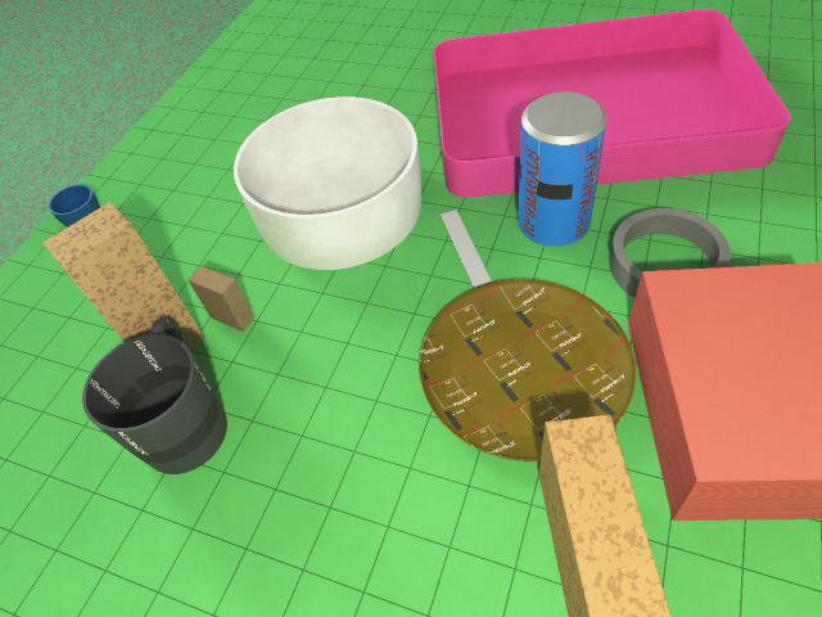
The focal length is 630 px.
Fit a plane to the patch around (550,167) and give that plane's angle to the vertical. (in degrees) about 0°
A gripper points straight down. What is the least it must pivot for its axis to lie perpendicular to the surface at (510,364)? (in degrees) about 0°
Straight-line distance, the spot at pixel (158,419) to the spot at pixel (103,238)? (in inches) about 5.2 inches
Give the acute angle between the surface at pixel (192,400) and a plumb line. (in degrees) about 1°
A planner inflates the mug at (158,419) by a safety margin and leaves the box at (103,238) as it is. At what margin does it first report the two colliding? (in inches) about 0.3 inches
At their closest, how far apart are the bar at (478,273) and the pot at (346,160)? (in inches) about 0.8 inches
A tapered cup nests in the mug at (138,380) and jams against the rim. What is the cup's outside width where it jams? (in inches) about 2.9 inches
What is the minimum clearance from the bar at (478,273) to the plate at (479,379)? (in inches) about 0.6 inches
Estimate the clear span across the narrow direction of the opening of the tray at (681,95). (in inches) about 8.5 inches
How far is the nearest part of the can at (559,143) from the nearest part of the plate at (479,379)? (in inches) about 1.9 inches
